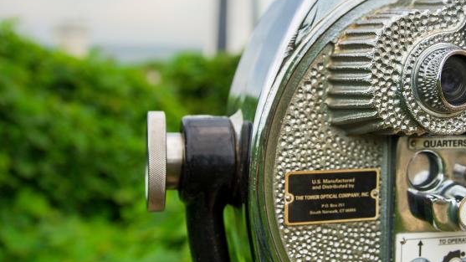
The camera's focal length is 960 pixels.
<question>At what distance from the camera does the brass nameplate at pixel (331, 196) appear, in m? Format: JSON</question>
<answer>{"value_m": 0.699}</answer>
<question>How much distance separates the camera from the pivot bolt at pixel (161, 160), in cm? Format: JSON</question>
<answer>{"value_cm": 69.5}</answer>
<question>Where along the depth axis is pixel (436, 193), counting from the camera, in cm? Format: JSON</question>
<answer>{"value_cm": 71.3}</answer>
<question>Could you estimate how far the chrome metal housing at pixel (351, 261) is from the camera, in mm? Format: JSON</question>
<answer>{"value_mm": 711}</answer>
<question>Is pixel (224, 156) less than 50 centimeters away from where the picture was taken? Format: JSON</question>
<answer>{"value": false}</answer>
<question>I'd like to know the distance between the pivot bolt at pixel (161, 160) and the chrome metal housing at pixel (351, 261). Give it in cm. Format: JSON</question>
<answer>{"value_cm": 15.8}</answer>
